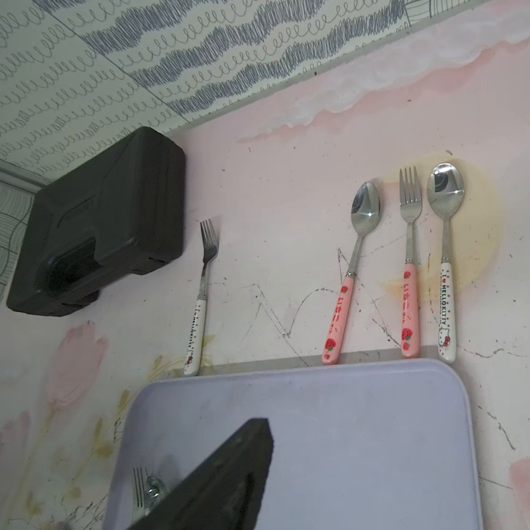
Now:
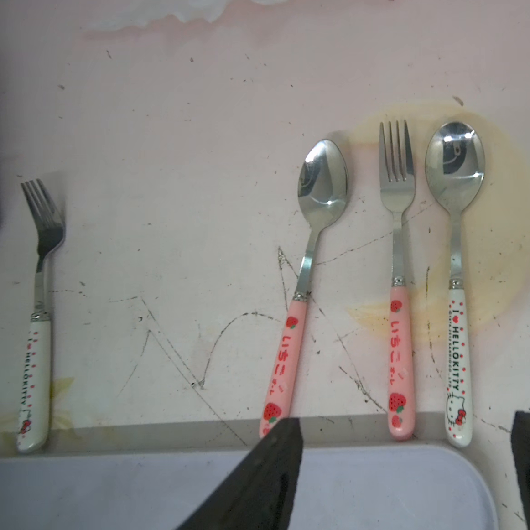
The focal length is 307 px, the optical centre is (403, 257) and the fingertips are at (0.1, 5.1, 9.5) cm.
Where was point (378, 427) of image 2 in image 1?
[396, 356]
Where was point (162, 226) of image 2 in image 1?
[272, 242]
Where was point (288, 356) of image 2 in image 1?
[341, 310]
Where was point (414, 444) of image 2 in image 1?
[416, 359]
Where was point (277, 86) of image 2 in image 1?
[341, 156]
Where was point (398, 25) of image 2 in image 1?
[413, 114]
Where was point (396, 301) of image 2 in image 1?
[407, 272]
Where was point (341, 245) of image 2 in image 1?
[375, 244]
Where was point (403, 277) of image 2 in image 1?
[412, 259]
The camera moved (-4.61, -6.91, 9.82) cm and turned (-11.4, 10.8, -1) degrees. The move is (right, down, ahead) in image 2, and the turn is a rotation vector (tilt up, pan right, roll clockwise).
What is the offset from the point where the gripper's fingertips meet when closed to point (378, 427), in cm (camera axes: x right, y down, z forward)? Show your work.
Same point in image 1: (396, 356)
Lens distortion: small
Corrected for the turn = (396, 356) rotated by (11.4, -10.8, 1) degrees = (337, 292)
Shift in y = 292 - 427 = -135 px
Pixels from centre = 292 - 257 = 35 px
Depth = (focal length × move down - pixels from centre × move ahead) / shift = (307 × (-6.91) - 35 × 9.82) / (-135) = (-2121.37 - 343.7) / (-135) = -2465.07 / (-135) = 18.3 cm
Right of the camera ≈ -1.5 cm
Down from the camera ≈ 9.5 cm
Offset = (right, down, depth) - fingertips = (-1.5, 9.5, 18.3) - (0.1, 5.1, 9.5) = (-1.6, 4.4, 8.8) cm
Between the fingers? no
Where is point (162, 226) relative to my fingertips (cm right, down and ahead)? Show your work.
Same point in image 1: (272, 242)
Lens distortion: small
Corrected for the turn = (272, 242) rotated by (11.4, -10.8, 1) degrees = (191, 171)
Shift in y = 171 - 226 = -55 px
Pixels from centre = 171 - 257 = -86 px
Depth = (focal length × move down - pixels from centre × move ahead) / shift = (307 × (-6.91) - (-86) × 9.82) / (-55) = (-2121.37 - (-844.52)) / (-55) = -1276.85 / (-55) = 23.2 cm
Right of the camera ≈ -18.3 cm
Down from the camera ≈ -2.2 cm
Offset = (right, down, depth) - fingertips = (-18.3, -2.2, 23.2) - (0.1, 5.1, 9.5) = (-18.4, -7.3, 13.7) cm
Between the fingers? no
